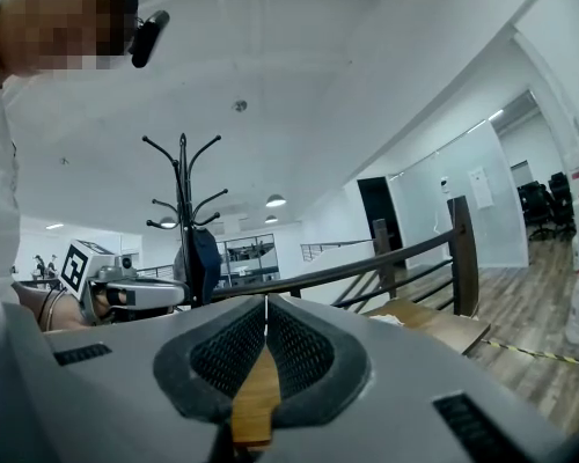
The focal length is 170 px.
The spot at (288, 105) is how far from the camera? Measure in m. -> 2.759
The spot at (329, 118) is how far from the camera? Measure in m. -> 3.072
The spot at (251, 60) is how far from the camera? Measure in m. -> 1.680
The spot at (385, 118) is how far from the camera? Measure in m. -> 1.809
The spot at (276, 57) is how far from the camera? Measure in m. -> 1.713
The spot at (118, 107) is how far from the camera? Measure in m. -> 1.512
